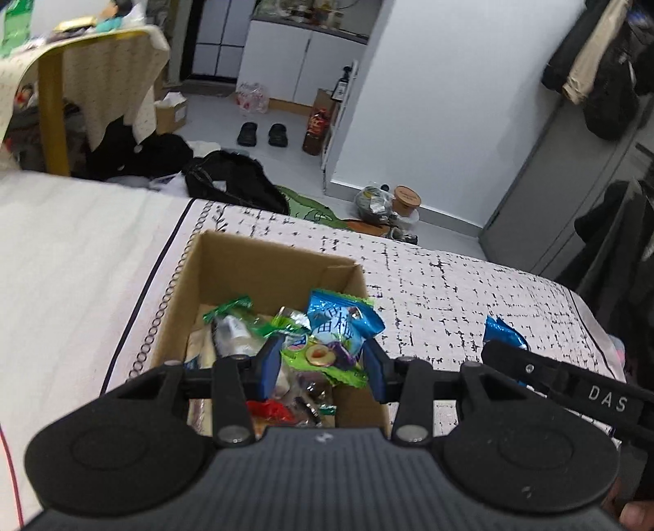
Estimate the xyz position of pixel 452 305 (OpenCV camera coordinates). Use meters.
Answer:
(0.194, 0.049, 0.427)

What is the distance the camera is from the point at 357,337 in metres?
0.145

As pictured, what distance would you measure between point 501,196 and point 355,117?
2.974 feet

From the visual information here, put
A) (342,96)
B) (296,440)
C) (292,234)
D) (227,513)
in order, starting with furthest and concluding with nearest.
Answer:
(342,96) → (292,234) → (296,440) → (227,513)

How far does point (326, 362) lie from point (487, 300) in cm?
41.5

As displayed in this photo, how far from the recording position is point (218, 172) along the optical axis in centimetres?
93.7

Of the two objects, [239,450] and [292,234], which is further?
[292,234]

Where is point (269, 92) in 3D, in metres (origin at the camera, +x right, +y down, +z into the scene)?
(-0.437, -1.451, 2.128)

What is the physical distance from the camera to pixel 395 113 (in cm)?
116.8

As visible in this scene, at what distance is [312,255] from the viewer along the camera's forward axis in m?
0.284

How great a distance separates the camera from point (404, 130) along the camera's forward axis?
1224 millimetres

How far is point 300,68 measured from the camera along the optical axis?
198.9cm

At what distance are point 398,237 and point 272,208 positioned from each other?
0.502 meters

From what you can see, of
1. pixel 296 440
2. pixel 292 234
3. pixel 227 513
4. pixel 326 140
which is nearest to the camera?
pixel 227 513

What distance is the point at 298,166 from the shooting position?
1578mm

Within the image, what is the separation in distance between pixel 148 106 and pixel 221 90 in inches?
80.14

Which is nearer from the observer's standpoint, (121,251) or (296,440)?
(296,440)

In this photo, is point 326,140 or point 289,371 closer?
point 289,371

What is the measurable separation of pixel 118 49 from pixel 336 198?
1.162 metres

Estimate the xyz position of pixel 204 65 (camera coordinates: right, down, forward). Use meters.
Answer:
(-1.168, -2.031, 2.311)

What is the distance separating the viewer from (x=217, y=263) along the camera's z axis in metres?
0.279

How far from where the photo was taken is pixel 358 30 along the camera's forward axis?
78.91 inches

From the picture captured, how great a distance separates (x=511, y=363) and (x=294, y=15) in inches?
103.59
